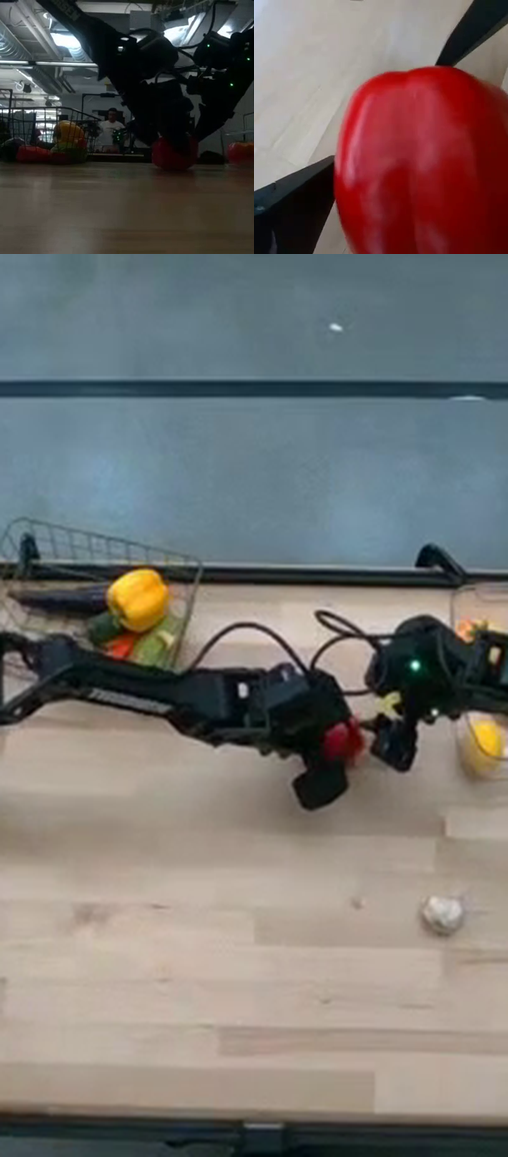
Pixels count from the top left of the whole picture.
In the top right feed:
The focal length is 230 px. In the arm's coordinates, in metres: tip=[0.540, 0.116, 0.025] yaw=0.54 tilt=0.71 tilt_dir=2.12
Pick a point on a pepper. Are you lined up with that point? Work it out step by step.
Pepper: at (430, 148)
Spot straight below the gripper: (418, 169)
Error right in the picture ~ 0.000 m
Error up in the picture ~ -0.002 m
Picture right, in the arm's axes = (cos(yaw), sin(yaw)) = (cos(0.54), sin(0.54)) = (0.858, 0.514)
Picture up, in the arm's axes = (-sin(yaw), cos(yaw)) = (-0.514, 0.858)
Move = error right * picture right + error up * picture up = 0.000 * (0.858, 0.514) + (-0.002) * (-0.514, 0.858) = (0.001, -0.002) m
New position = tip + move = (0.540, 0.116) + (0.001, -0.002) = (0.541, 0.114) m
Length of the move = sqrt(0.001**2 + (-0.002)**2) = 0.002 m
Lined up (within 0.02 m)? 0.002 < 0.02, so yes
